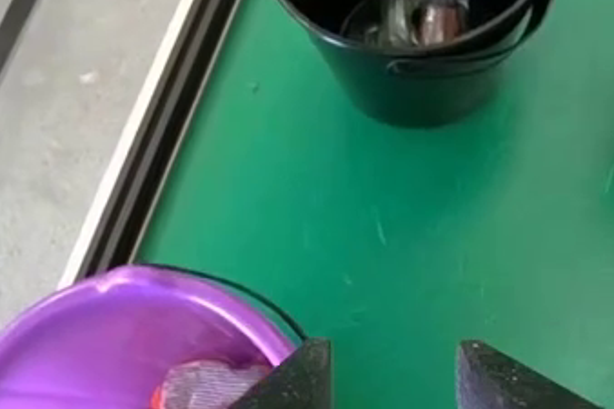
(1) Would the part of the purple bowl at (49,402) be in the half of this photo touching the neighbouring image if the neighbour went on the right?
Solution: no
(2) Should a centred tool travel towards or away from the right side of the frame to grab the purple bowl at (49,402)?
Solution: away from
